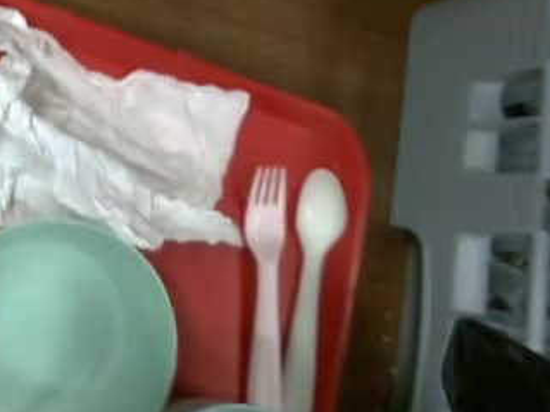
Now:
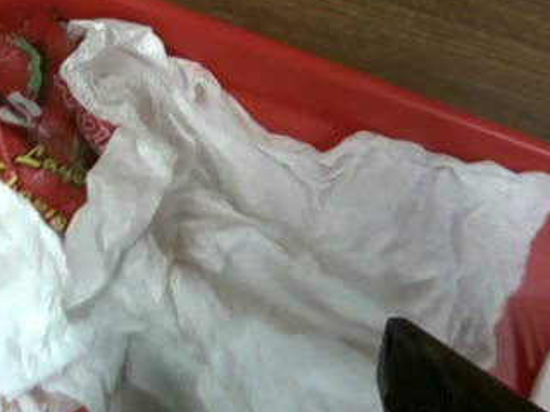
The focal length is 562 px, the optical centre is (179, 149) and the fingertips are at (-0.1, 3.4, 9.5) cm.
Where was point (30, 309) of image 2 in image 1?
out of view
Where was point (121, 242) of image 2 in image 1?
[8, 97]
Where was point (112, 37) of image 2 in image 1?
out of view
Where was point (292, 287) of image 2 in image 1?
[100, 141]
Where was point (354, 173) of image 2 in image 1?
[135, 91]
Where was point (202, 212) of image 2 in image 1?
[48, 101]
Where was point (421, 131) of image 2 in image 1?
[173, 69]
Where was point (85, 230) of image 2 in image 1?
out of view
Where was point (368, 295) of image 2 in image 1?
[145, 154]
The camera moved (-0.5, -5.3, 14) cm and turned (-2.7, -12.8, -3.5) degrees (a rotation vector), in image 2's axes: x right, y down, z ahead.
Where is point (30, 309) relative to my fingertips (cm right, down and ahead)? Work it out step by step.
Same point in image 1: out of view, so can't triangulate
Estimated depth ≈ 14.4 cm
Right of the camera = (x − centre x) × depth / focal length = (30 − 179) × 14.4 / 562 = -3.8 cm
Down from the camera = (y − centre y) × depth / focal length = (309 − 149) × 14.4 / 562 = 4.1 cm
From the fingertips = (right, down, depth) − fingertips = (-3.8, 4.1, 14.4) − (-0.1, 3.4, 9.5) = (-3.7, 0.7, 4.9) cm
Would closing now pinch that exact spot? no
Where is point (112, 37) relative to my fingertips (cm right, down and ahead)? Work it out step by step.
Same point in image 1: out of view, so can't triangulate
Estimated depth ≈ 15.3 cm
Right of the camera = (x − centre x) × depth / focal length = (112 − 179) × 15.3 / 562 = -1.8 cm
Down from the camera = (y − centre y) × depth / focal length = (37 − 149) × 15.3 / 562 = -3.0 cm
From the fingertips = (right, down, depth) − fingertips = (-1.8, -3.0, 15.3) − (-0.1, 3.4, 9.5) = (-1.7, -6.4, 5.8) cm
Would closing now pinch that exact spot? no
